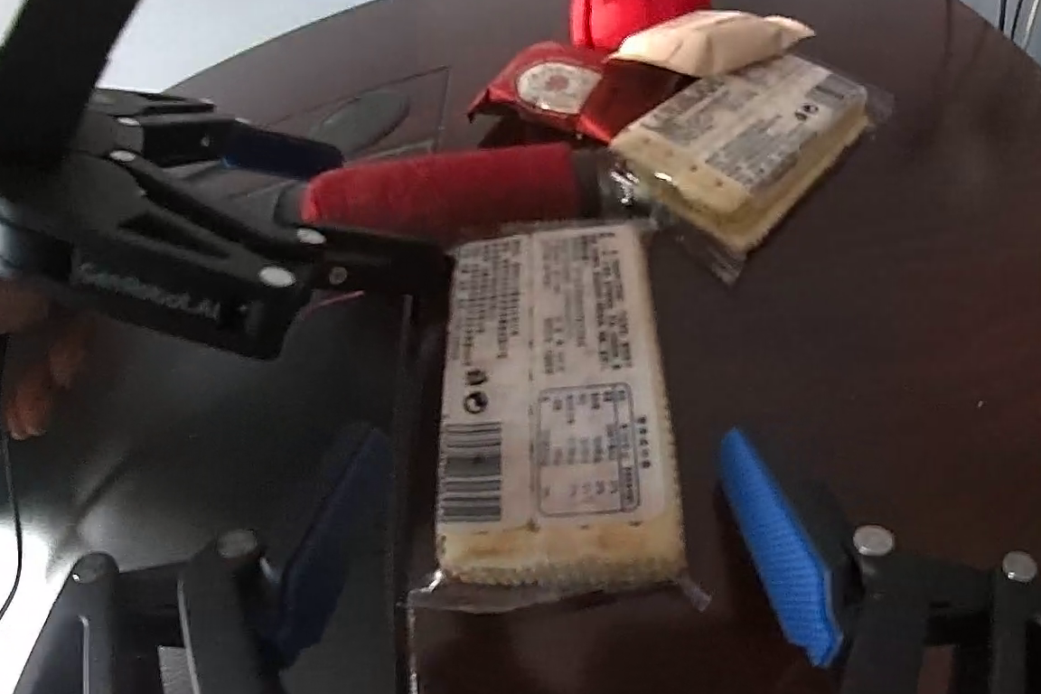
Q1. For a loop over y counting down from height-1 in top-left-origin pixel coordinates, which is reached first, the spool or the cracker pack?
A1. The cracker pack.

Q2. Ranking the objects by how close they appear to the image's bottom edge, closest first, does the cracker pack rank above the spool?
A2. Yes.

